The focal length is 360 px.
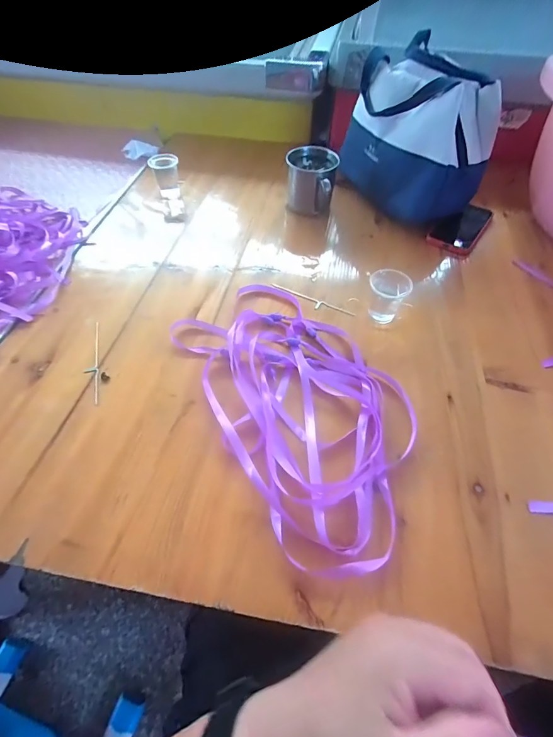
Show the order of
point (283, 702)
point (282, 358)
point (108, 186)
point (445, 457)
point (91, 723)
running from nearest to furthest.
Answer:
point (283, 702)
point (445, 457)
point (282, 358)
point (108, 186)
point (91, 723)

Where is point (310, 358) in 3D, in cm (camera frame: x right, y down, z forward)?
(4.0, -1.2, 42.3)

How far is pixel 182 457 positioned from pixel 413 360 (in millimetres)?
285

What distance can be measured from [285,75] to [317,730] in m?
0.90

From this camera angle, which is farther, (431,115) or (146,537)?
(431,115)

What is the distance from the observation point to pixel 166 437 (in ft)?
1.20

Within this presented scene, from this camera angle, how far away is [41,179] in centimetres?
67.7

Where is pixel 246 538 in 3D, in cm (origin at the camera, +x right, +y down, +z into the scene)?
(-2.6, 14.7, 31.1)

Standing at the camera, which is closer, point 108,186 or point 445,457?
point 445,457

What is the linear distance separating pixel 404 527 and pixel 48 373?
408mm

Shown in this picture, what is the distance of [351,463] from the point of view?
0.34 m

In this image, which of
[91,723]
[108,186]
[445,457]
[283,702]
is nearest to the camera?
[283,702]

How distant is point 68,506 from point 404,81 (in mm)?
699

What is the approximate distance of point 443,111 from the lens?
49.0cm

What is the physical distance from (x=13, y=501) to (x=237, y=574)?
0.703 ft

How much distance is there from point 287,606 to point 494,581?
171 mm

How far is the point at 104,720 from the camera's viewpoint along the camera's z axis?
77.1 centimetres

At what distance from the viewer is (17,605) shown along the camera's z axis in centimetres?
89.0

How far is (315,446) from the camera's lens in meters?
0.35

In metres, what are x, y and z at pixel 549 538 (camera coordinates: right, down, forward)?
(0.239, 0.148, 0.314)

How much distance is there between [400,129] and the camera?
0.54m

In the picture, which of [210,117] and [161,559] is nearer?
[161,559]

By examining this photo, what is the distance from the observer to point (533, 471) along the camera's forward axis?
1.135 feet
